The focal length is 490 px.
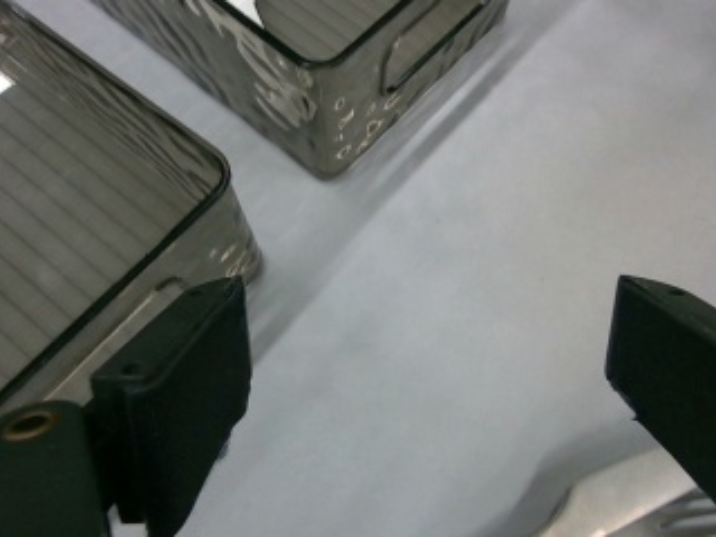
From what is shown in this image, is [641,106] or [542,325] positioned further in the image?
[641,106]

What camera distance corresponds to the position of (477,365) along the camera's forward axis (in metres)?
0.200

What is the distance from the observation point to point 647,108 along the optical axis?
244mm

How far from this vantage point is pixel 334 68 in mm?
160

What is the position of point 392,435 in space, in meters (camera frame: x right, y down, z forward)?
(0.014, 0.066, 0.191)

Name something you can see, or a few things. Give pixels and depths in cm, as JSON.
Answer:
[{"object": "tines", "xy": [634, 509], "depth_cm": 16.7}]

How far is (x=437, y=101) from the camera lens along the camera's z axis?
0.244 m

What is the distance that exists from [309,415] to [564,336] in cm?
11.3

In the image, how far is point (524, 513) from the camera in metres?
0.181

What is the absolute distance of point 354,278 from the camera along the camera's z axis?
0.213 m

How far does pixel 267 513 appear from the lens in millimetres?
182

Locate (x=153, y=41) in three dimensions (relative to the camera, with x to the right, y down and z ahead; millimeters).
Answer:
(-100, -111, 244)

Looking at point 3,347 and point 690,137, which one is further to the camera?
point 690,137

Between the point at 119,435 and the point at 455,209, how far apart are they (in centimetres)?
18.4

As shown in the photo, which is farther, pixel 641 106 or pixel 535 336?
pixel 641 106

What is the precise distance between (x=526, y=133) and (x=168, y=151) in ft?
0.544

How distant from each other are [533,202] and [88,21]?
245mm

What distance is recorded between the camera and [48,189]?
0.225m
